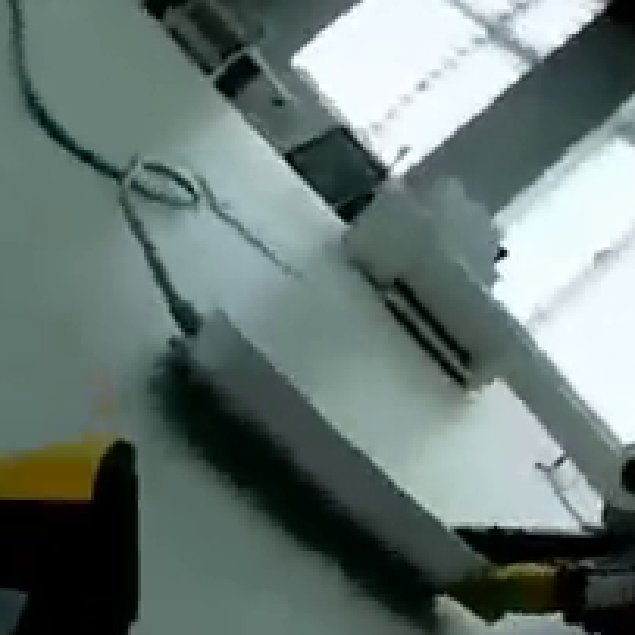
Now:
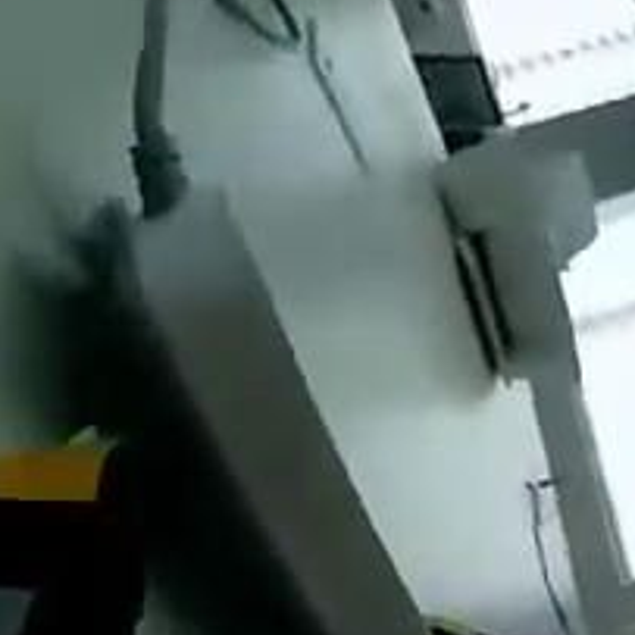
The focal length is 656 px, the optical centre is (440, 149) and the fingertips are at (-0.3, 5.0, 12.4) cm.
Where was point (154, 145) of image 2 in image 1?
[178, 301]
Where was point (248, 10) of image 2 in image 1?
[164, 194]
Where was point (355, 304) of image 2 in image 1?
[335, 372]
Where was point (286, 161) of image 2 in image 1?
[233, 282]
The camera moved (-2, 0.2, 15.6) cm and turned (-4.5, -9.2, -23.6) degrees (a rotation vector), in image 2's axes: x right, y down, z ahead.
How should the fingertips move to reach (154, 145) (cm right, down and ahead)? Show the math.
In image 1: (178, 301)
Lens distortion: too large to triangulate
Depth ≈ 13.7 cm
Right of the camera ≈ -6.4 cm
Down from the camera ≈ -0.1 cm
Offset = (right, down, depth) − fingertips = (-6.4, -0.1, 13.7) − (-0.3, 5.0, 12.4) = (-6.1, -5.1, 1.3) cm
If I closed now, would that point be between the fingertips? no
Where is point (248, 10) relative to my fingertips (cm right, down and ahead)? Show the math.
In image 1: (164, 194)
Lens distortion: too large to triangulate
Depth ≈ 32.9 cm
Right of the camera ≈ -10.1 cm
Down from the camera ≈ -7.3 cm
Offset = (right, down, depth) − fingertips = (-10.1, -7.3, 32.9) − (-0.3, 5.0, 12.4) = (-9.8, -12.3, 20.5) cm
If I closed now, would that point be between the fingertips? no
